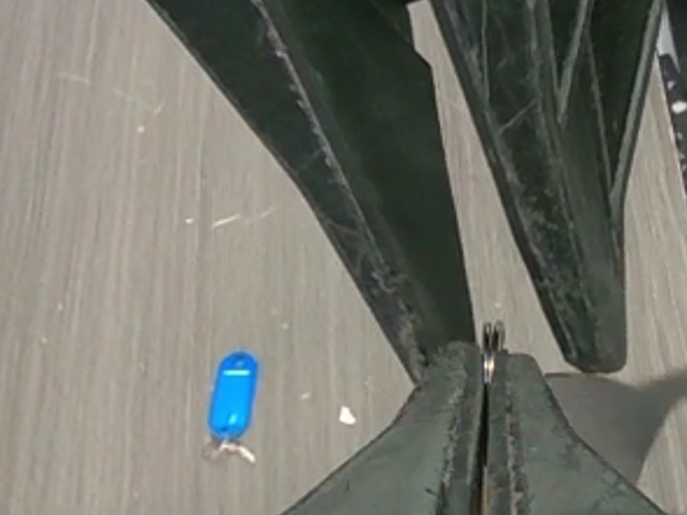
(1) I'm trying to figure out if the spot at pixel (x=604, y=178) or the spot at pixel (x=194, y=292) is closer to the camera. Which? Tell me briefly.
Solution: Closer: the spot at pixel (x=604, y=178)
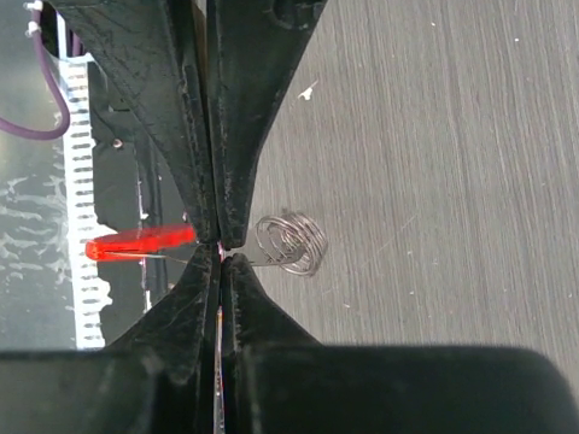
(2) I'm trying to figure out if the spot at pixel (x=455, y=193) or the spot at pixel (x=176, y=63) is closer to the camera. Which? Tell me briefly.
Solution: Closer: the spot at pixel (x=176, y=63)
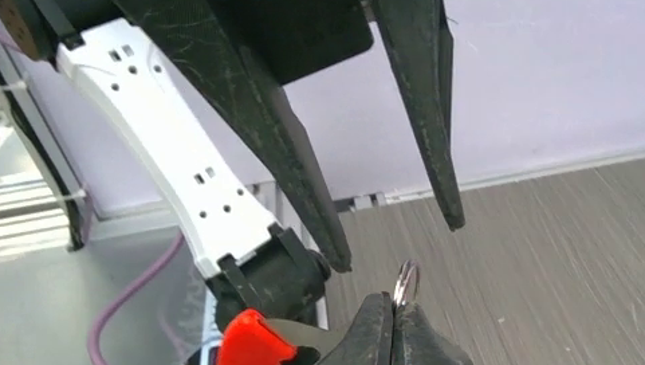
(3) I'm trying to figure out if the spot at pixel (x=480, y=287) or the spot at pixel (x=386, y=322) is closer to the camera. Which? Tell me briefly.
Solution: Closer: the spot at pixel (x=386, y=322)
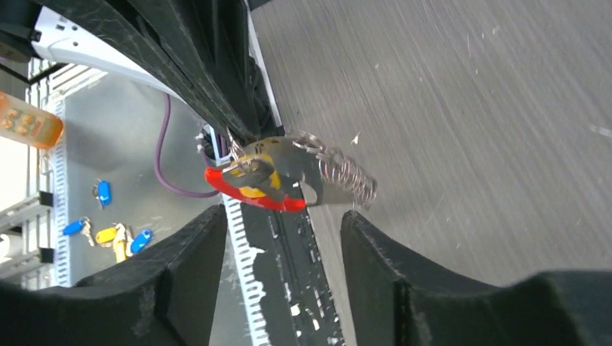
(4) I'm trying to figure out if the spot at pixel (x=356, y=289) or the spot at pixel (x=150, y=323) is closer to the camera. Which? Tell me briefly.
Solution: Closer: the spot at pixel (x=150, y=323)
